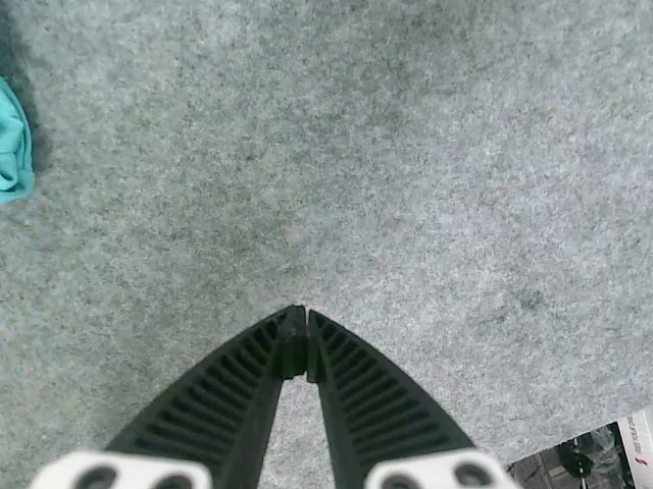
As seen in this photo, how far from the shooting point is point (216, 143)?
225mm

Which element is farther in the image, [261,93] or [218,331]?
[218,331]

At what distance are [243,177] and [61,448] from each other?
18.8 centimetres

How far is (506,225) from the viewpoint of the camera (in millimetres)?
252

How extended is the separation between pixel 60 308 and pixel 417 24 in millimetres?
229

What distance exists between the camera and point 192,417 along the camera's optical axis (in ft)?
0.285

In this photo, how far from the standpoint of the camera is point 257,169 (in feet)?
0.756

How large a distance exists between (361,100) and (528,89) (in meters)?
0.085

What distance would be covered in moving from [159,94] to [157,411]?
0.567 feet

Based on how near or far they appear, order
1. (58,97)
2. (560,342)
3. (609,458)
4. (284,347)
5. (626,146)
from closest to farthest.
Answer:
(284,347)
(58,97)
(626,146)
(560,342)
(609,458)

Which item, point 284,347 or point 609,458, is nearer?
point 284,347

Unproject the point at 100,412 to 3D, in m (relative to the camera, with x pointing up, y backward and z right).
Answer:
(-0.093, -0.257, -0.132)

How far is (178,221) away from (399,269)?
4.69 inches

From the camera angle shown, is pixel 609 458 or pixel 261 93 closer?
pixel 261 93

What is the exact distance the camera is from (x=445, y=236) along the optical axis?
0.250 meters

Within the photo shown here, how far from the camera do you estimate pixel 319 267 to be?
0.812ft

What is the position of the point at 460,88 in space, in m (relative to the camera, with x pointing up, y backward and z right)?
(0.079, -0.230, 0.062)

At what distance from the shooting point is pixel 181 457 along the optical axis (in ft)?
0.254

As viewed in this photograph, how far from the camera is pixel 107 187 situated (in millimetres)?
226

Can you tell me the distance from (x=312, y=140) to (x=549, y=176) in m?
0.128

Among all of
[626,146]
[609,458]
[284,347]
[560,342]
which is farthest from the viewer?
[609,458]

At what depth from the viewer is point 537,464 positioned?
4.403 feet

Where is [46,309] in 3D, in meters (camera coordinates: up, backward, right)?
(-0.033, -0.239, -0.150)
